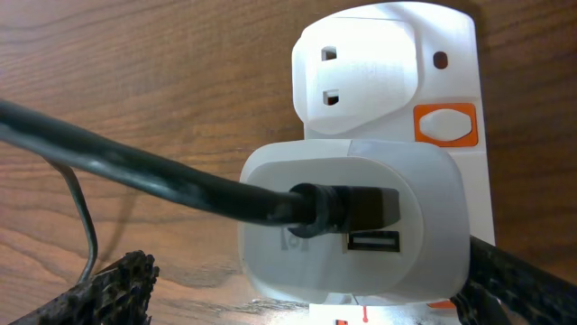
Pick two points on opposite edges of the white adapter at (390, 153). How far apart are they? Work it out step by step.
Real size ≈ 8.3 cm
Edge pixels: (244, 166), (484, 145)
Size in pixels = √((484 - 244)² + (166 - 145)²) = 241 px
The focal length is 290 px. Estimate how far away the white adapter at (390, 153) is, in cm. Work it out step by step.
Depth = focal length × real size / size in pixels = 290 × 8.3 / 241 = 10.0 cm
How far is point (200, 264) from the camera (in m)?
0.168
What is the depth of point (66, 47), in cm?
23.6
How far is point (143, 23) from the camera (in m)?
0.203
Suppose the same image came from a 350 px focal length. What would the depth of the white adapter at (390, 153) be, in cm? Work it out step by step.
Depth = focal length × real size / size in pixels = 350 × 8.3 / 241 = 12.1 cm
